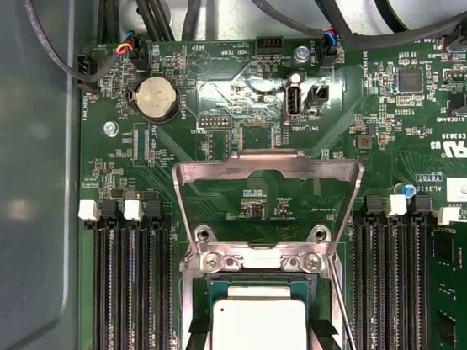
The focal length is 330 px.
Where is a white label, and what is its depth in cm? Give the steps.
Location: (459, 188)
Edge pixels: (460, 177), (460, 201)
Size in the image = 201 − 177 = 24 px
Physical size ≈ 1.1 cm
Distance = focal length × physical size / size in the image = 330 × 1.1 / 24 = 15.1 cm
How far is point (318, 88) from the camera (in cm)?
15.1
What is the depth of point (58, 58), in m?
0.139
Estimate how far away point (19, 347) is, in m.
0.126
